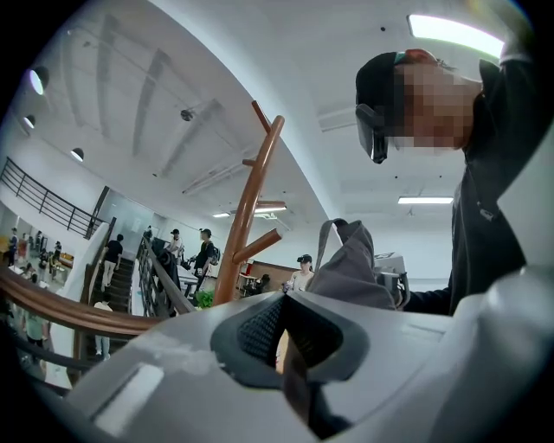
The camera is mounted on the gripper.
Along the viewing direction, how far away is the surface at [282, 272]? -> about 4247 mm
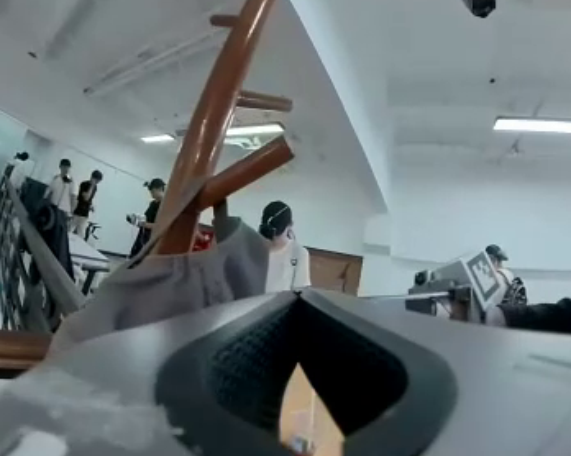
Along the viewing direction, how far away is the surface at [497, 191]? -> about 3052 mm
